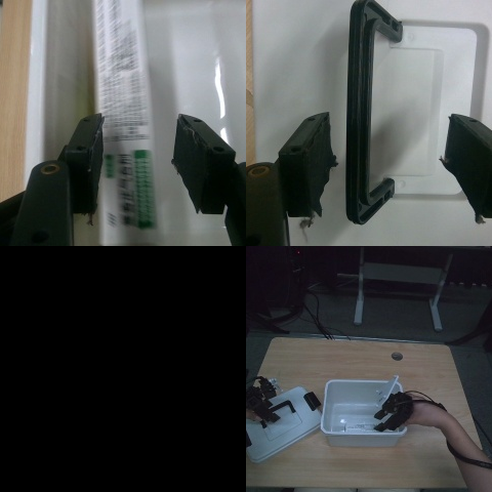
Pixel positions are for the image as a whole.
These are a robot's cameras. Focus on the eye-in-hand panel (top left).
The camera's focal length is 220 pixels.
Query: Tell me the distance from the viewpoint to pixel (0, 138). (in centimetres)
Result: 21.8 cm.
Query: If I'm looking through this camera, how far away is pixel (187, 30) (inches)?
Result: 8.9 in.
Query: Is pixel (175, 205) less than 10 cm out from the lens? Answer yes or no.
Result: No.
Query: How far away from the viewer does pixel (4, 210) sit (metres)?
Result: 0.061 m.
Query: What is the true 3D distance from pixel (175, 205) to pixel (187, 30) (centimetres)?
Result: 17.1 cm.
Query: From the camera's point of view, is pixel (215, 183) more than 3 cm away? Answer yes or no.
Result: Yes.
